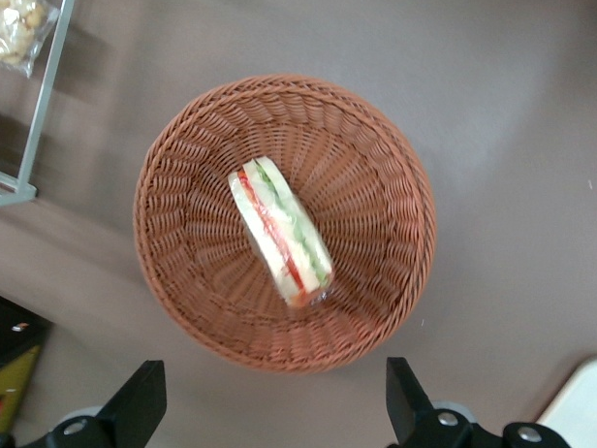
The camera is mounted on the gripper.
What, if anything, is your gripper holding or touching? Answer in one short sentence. My gripper isn't holding or touching anything.
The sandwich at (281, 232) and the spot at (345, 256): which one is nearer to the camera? the sandwich at (281, 232)
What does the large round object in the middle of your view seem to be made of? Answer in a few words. Woven brown wicker
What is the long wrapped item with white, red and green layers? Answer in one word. Sandwich
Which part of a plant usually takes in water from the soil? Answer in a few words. The roots
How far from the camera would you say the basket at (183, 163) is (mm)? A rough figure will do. The depth is 386 mm.
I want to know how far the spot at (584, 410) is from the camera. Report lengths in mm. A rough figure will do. 420 mm, roughly.
